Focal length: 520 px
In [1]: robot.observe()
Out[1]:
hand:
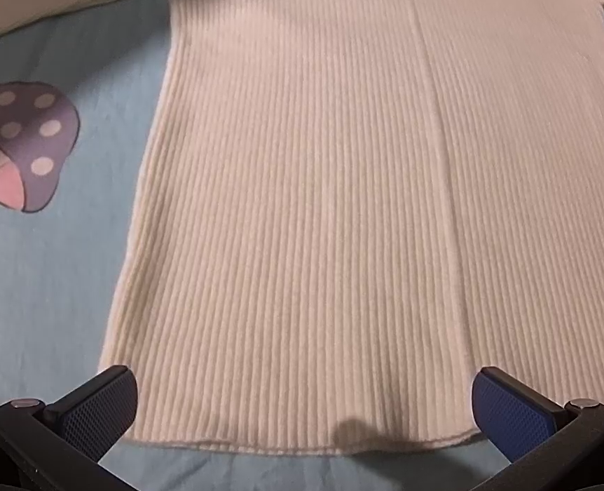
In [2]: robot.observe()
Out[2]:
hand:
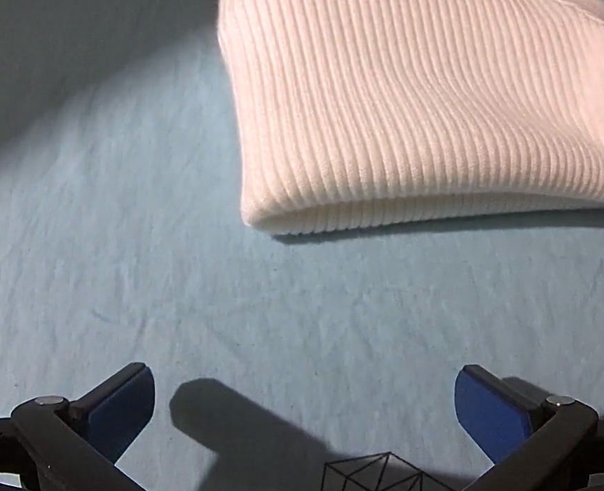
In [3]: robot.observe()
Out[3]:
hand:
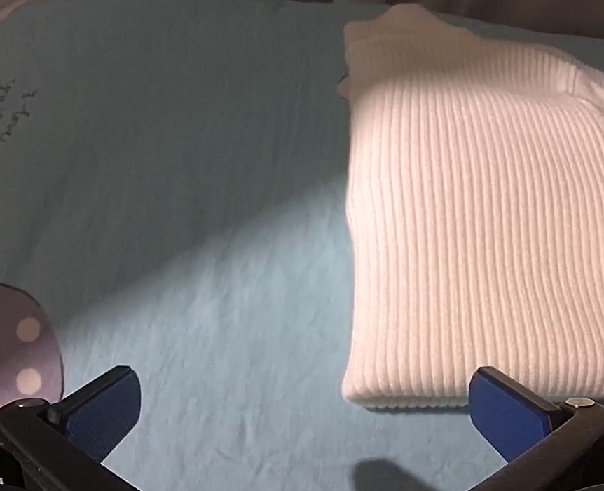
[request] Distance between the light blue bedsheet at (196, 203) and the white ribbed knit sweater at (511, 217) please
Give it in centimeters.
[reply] The distance separating the light blue bedsheet at (196, 203) and the white ribbed knit sweater at (511, 217) is roughly 17 centimeters.
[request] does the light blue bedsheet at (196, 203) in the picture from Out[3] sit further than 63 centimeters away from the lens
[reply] no
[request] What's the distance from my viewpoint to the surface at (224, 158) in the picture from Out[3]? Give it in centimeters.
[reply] The surface at (224, 158) in the picture from Out[3] has a depth from the camera of 32 centimeters.
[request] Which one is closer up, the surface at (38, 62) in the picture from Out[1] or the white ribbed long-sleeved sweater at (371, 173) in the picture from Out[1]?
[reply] Of the surface at (38, 62) in the picture from Out[1] and the white ribbed long-sleeved sweater at (371, 173) in the picture from Out[1], the one in front from the camera's view is the white ribbed long-sleeved sweater at (371, 173) in the picture from Out[1].
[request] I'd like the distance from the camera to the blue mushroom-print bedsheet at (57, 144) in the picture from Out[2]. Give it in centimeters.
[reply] In camera coordinates, the blue mushroom-print bedsheet at (57, 144) in the picture from Out[2] has a depth of 21 centimeters.
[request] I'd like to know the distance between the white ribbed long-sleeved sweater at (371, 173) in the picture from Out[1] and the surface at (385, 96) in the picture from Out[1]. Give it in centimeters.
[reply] Measured in 3D, the distance from the white ribbed long-sleeved sweater at (371, 173) in the picture from Out[1] to the surface at (385, 96) in the picture from Out[1] is 7 centimeters.
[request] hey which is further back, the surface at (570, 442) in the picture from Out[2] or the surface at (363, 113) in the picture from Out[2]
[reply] Between the surface at (570, 442) in the picture from Out[2] and the surface at (363, 113) in the picture from Out[2], the more distant from the lens is the surface at (363, 113) in the picture from Out[2].
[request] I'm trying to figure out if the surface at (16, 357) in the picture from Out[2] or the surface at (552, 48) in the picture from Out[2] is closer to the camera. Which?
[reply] Comparing the surface at (16, 357) in the picture from Out[2] and the surface at (552, 48) in the picture from Out[2], the smaller distance from the camera belongs to the surface at (16, 357) in the picture from Out[2].
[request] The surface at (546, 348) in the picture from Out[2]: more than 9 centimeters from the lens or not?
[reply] yes
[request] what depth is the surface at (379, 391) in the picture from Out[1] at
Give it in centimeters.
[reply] As far as I can tell, the surface at (379, 391) in the picture from Out[1] is 24 centimeters from the camera.
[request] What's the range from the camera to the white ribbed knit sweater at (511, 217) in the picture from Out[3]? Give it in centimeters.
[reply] The photo places the white ribbed knit sweater at (511, 217) in the picture from Out[3] at a depth of 22 centimeters.
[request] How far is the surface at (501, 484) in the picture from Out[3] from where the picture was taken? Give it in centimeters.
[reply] The surface at (501, 484) in the picture from Out[3] is at a depth of 7 centimeters.
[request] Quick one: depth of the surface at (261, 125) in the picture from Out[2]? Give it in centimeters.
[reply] The photo places the surface at (261, 125) in the picture from Out[2] at a depth of 18 centimeters.
